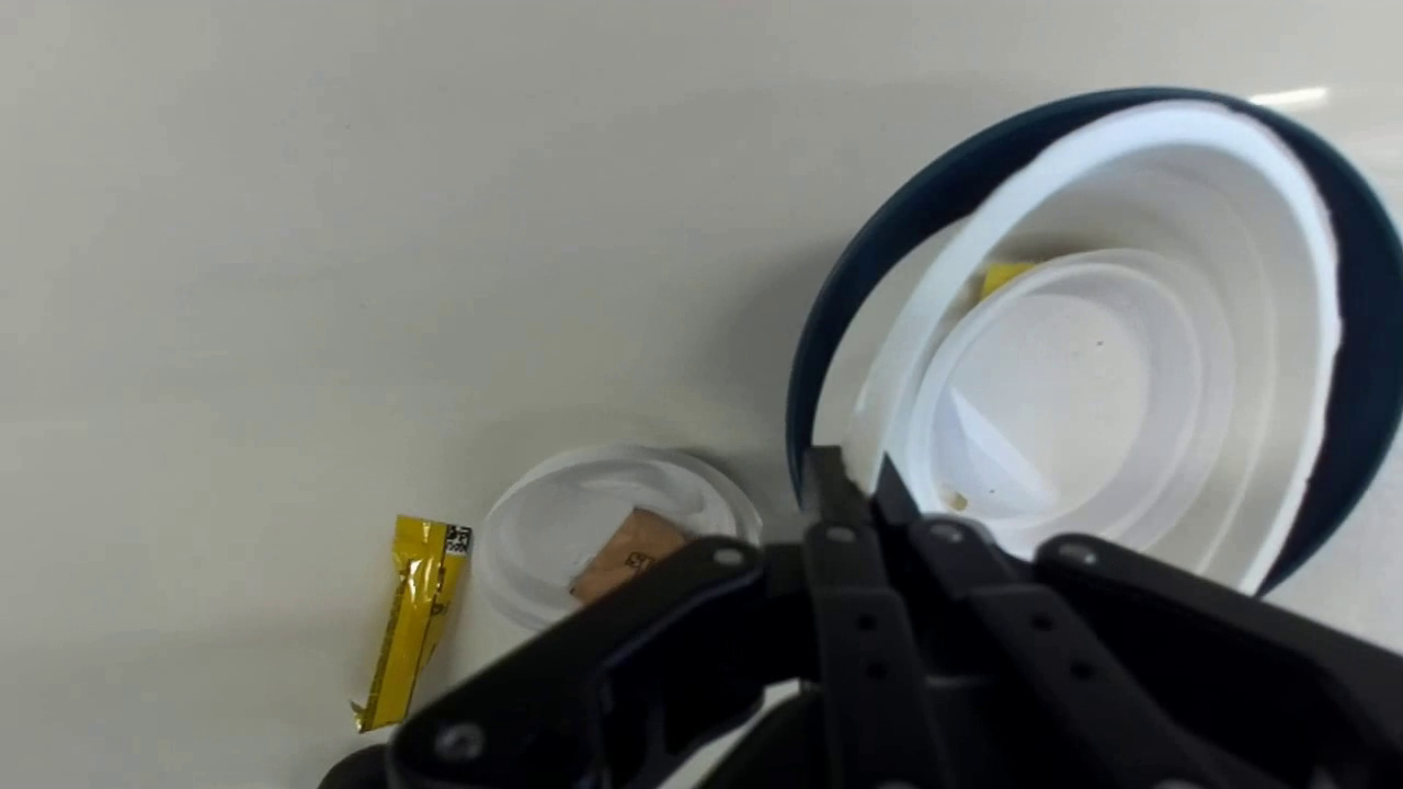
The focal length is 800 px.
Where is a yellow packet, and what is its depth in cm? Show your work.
Pixel: (431, 544)
Edges: (388, 723), (437, 522)
Size in the image = sqrt((437 - 388)^2 + (723 - 522)^2) = 207 px
True size: about 8.9 cm
Depth = focal length * true size / size in the image = 800 * 8.9 / 207 = 34.4 cm
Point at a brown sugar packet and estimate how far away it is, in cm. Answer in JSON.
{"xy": [645, 540], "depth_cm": 30.8}
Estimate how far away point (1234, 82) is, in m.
0.262
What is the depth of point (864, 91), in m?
0.264
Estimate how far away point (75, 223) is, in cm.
28.1
